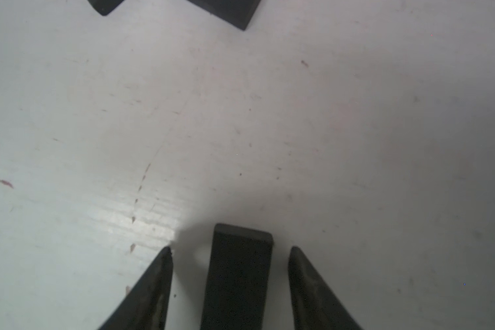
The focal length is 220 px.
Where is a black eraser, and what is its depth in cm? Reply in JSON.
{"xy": [236, 289], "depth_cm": 8.9}
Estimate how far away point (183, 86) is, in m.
0.101
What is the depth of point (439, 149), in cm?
9.4
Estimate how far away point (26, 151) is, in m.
0.105
